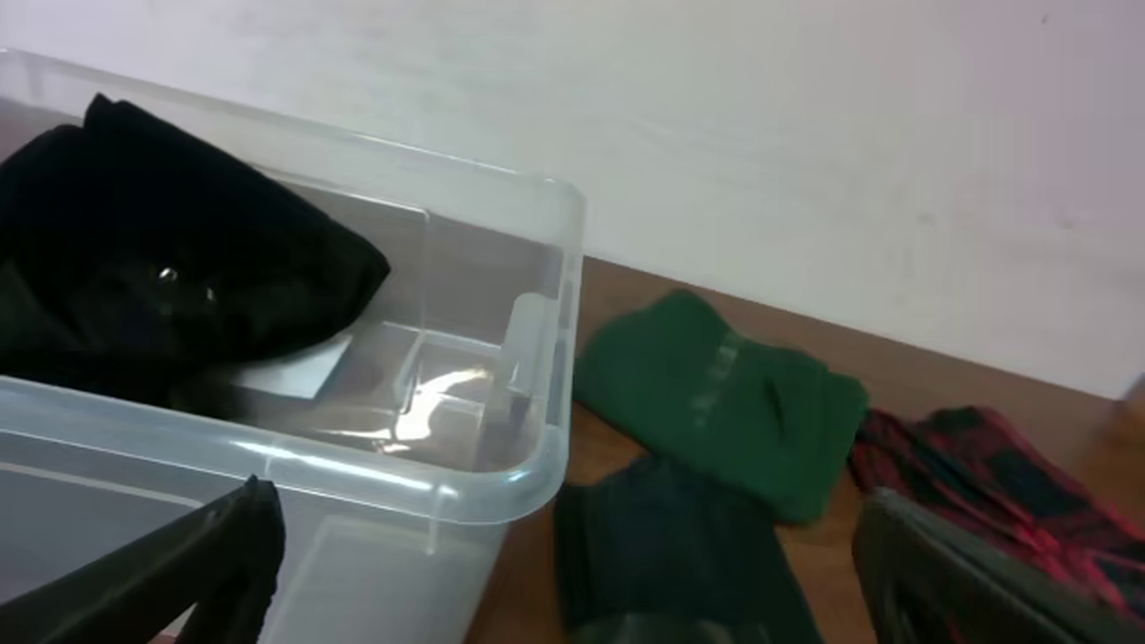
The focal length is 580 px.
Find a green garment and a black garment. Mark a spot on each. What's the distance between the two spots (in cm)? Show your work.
Green garment: at (729, 403), depth: about 35.6 cm
Black garment: at (670, 551), depth: about 25.8 cm
Offset in the image plane: about 7.5 cm
Depth offset = 35.6 - 25.8 = 9.8 cm
Distance = sqrt(offset in the image plane^2 + depth offset^2) = sqrt(7.5^2 + 9.8^2) = 12.3 cm
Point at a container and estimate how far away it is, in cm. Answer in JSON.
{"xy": [399, 426], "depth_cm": 33.4}
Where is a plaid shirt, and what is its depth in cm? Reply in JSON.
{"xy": [956, 458], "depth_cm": 37.8}
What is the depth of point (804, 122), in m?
0.525
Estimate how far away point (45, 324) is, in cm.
27.5
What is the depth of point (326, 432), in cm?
31.7
